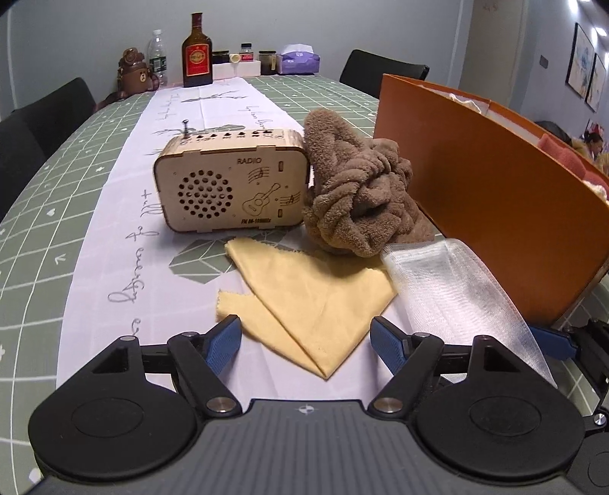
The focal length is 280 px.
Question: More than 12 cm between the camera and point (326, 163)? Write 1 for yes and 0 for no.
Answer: 1

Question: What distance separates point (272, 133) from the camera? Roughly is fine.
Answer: 20 cm

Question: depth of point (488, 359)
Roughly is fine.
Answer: 8 cm

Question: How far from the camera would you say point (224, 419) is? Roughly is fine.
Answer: 5 cm

